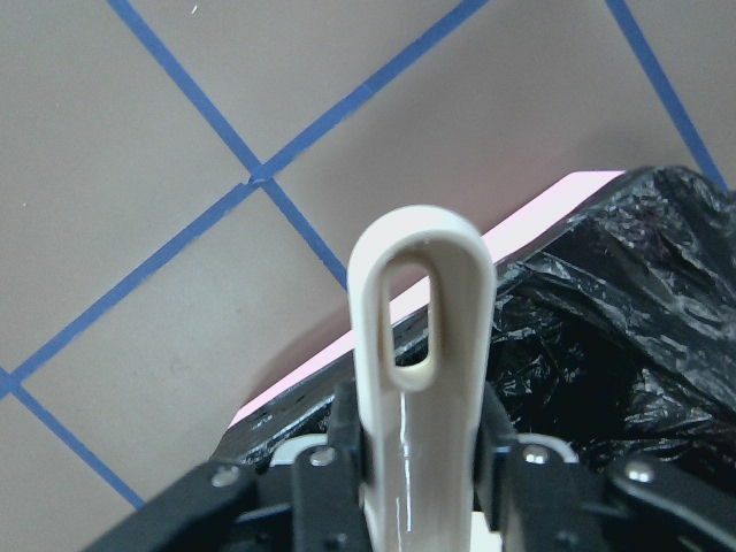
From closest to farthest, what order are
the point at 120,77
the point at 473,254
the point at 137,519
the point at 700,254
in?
the point at 137,519
the point at 473,254
the point at 700,254
the point at 120,77

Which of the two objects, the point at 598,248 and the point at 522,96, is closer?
the point at 598,248

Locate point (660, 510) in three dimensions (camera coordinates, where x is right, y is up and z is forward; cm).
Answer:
(5.0, -4.1, 9.4)

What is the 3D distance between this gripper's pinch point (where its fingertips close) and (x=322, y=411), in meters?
0.131

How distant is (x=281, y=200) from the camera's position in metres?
0.354

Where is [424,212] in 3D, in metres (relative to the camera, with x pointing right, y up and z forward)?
(0.010, 0.013, 0.112)

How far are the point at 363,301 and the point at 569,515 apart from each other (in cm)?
5.7

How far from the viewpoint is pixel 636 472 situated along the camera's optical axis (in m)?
0.102

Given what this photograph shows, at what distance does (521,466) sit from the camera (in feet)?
0.347

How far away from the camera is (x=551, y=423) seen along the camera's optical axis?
379 millimetres

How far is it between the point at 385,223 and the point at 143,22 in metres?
0.289

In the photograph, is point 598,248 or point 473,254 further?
point 598,248

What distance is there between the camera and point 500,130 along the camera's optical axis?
1.130ft

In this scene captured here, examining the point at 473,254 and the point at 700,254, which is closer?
the point at 473,254

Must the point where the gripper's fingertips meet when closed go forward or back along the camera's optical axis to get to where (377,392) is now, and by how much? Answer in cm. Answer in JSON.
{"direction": "back", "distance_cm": 2.9}

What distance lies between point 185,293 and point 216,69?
0.149 m

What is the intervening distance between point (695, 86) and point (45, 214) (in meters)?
0.428

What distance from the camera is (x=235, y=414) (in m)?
0.397

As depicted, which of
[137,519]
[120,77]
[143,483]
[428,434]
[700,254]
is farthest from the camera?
[143,483]

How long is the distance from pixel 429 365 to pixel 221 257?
256mm

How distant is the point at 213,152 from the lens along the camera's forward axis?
0.344 meters

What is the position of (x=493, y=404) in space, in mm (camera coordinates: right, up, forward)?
(30, -33, 137)

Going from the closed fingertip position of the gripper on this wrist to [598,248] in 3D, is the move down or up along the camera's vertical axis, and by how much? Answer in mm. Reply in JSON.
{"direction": "up", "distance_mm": 51}

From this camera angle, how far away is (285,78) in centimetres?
33.3

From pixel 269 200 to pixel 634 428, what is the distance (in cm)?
30.4

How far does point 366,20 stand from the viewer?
0.325 m

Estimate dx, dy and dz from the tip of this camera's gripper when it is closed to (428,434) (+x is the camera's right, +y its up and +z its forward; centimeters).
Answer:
(0.2, -0.3, -1.7)
